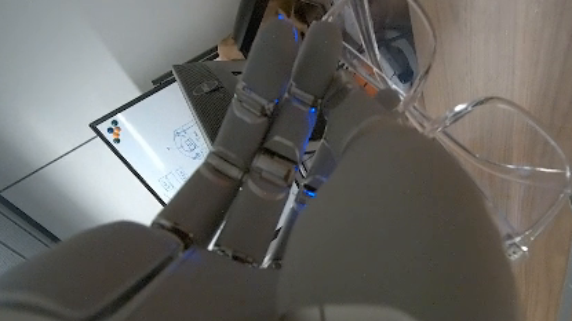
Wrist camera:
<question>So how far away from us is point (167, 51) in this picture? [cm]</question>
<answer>205.1 centimeters</answer>
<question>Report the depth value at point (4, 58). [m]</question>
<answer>1.855 meters</answer>
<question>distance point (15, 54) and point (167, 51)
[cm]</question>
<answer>67.9 centimeters</answer>
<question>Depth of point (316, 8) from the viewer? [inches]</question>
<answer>41.8 inches</answer>
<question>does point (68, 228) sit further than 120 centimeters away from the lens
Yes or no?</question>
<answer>Yes</answer>
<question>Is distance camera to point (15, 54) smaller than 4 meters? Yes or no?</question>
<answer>Yes</answer>
